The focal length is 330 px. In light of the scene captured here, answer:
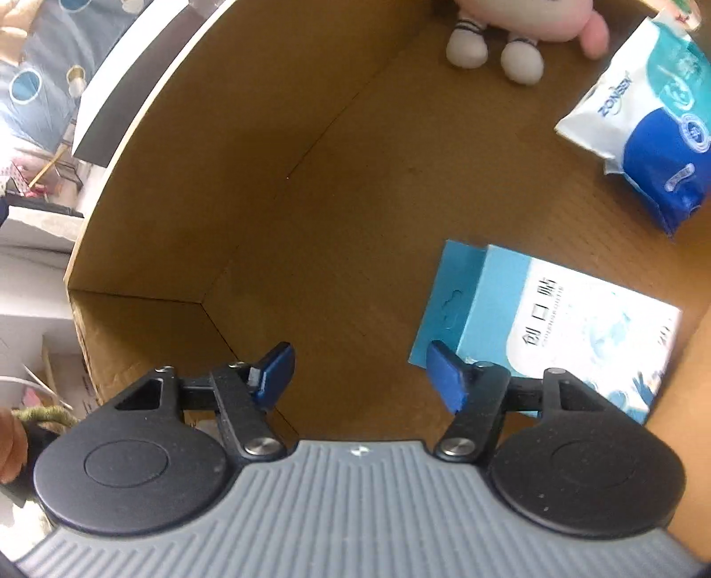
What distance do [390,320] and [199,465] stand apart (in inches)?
5.71

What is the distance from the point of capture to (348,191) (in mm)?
197

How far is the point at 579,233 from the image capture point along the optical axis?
0.153 metres

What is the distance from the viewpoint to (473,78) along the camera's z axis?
6.92 inches

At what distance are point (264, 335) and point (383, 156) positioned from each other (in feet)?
0.448

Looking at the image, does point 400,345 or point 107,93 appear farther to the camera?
point 107,93

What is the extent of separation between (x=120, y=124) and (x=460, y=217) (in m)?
0.962

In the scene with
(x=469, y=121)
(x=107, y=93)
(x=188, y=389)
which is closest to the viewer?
(x=188, y=389)

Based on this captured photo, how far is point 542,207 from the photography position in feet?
0.529

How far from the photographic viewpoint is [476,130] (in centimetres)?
17.5

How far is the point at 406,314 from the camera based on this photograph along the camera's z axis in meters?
0.182

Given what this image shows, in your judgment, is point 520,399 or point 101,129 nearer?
point 520,399

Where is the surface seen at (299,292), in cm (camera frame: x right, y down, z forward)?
(-3.8, 1.4, 20.4)

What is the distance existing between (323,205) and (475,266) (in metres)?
0.098

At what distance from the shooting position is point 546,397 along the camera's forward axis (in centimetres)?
6.7

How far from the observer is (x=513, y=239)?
0.166m

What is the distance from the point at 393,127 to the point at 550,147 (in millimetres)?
96

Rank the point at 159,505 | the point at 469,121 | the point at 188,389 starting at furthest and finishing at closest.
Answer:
the point at 469,121, the point at 188,389, the point at 159,505

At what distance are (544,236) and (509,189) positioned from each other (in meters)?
0.032

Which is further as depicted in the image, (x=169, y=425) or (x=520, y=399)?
(x=520, y=399)

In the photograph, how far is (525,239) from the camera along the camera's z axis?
0.537 feet

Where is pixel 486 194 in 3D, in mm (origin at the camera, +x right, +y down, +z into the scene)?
(70, -42, 172)

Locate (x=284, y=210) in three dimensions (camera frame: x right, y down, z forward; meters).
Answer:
(-0.050, -0.039, 0.211)
